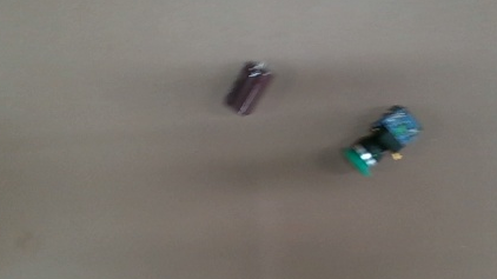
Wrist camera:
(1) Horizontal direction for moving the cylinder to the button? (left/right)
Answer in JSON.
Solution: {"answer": "right"}
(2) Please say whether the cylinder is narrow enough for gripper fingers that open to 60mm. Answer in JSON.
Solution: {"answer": true}
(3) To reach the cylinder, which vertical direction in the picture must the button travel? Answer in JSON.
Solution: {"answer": "up"}
